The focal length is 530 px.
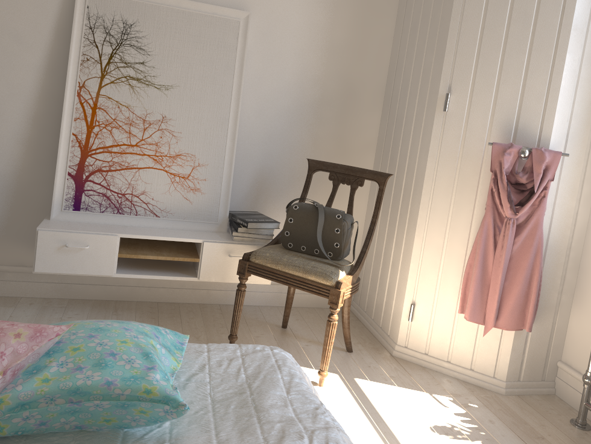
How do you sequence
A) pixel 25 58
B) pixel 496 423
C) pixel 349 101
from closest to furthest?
pixel 496 423
pixel 25 58
pixel 349 101

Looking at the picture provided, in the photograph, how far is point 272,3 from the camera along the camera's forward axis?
9.06 ft

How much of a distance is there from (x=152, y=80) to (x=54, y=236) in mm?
879

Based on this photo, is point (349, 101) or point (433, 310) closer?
point (433, 310)

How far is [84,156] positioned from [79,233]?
39cm

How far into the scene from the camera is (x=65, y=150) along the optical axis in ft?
8.40

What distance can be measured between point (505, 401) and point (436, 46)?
166cm

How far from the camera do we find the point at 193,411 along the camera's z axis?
110cm

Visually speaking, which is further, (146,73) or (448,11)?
(146,73)

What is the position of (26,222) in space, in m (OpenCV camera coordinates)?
(-1.35, 0.00, 2.70)

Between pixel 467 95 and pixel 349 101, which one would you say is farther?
pixel 349 101

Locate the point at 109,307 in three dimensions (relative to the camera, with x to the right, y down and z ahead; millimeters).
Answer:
(-956, 433, 2804)

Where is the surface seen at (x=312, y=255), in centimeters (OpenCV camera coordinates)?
(8, 15, 246)

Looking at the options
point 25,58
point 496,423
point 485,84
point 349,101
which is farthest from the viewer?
point 349,101

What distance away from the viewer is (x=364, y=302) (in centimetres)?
312

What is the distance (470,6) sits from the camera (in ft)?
7.73

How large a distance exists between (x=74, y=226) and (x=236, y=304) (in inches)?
33.2

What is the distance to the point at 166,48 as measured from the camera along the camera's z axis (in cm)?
263

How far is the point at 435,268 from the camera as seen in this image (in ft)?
8.46

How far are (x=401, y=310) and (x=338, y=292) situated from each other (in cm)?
59

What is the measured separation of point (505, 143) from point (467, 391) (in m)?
1.11

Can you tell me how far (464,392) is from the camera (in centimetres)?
245

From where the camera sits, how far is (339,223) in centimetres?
239
